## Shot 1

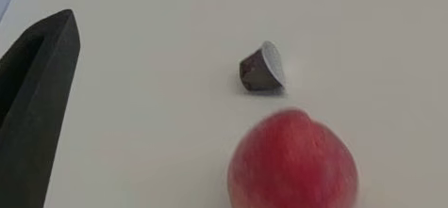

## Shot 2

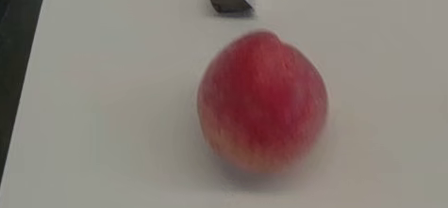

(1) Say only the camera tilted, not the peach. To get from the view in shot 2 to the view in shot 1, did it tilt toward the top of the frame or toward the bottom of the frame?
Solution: Toward the top of the frame.
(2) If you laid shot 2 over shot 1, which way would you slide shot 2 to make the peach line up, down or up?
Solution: Down.
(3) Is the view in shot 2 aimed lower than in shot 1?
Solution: Yes.
